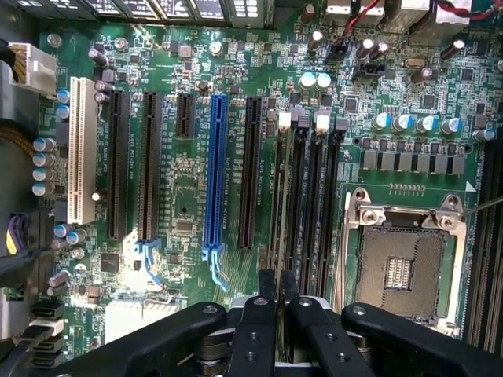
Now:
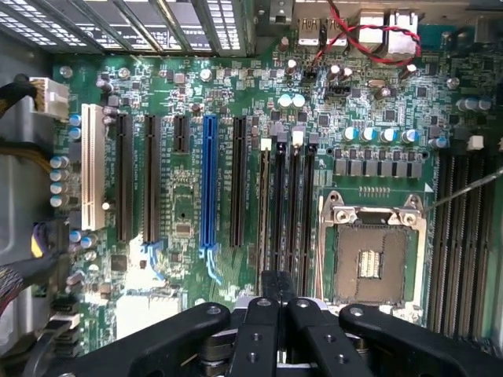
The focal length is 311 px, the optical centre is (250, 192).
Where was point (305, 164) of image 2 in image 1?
[328, 155]
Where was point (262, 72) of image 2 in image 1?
[281, 47]
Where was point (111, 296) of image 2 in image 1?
[100, 300]
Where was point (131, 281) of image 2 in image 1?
[123, 284]
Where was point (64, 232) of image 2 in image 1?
[47, 225]
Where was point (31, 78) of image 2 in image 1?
[10, 44]
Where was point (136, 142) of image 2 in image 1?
[133, 124]
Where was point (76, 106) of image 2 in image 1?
[65, 81]
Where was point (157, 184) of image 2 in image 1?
[156, 173]
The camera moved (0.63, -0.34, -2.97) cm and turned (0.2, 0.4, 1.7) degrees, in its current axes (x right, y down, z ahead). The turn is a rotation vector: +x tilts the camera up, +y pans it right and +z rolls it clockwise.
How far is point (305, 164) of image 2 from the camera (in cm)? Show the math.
Match in image 1: (328, 155)
Lens distortion: small
Without the rotation = (328, 155) rotated by (-0.2, -0.4, -1.7) degrees = (325, 154)
Disparity in x = 325 − 305 = 20 px
Pixels from centre = 325 − 250 = 75 px
Depth = (focal length × move right − pixels from centre × move ahead) ÷ disparity = (311 × 0.63 − 75 × (-2.97)) ÷ 20 = (195.93 − (-222.75)) ÷ 20 = 418.68 ÷ 20 = 20.9 cm
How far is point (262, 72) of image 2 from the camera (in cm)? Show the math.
Match in image 1: (281, 47)
Lens distortion: small
Without the rotation = (281, 47) rotated by (-0.2, -0.4, -1.7) degrees = (274, 48)
Disparity in y = 48 − 72 = -24 px
Pixels from centre = 48 − 192 = -144 px
Depth = (focal length × move down − pixels from centre × move ahead) ÷ disparity = (311 × (-0.34) − (-144) × (-2.97)) ÷ (-24) = (-105.74 − 427.68) ÷ (-24) = -533.42 ÷ (-24) = 22.2 cm
